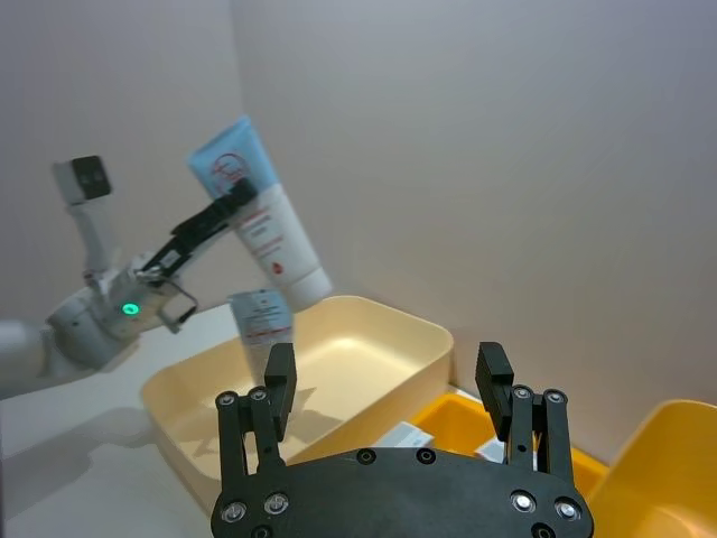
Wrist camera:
Q: Find the depth of pixel [283, 82]. I need it in cm.
A: 71.6cm
Q: Find the depth of pixel [662, 49]. I need it in cm.
A: 32.5cm
Q: Find the depth of pixel [110, 156]. I need it in cm.
A: 71.7cm
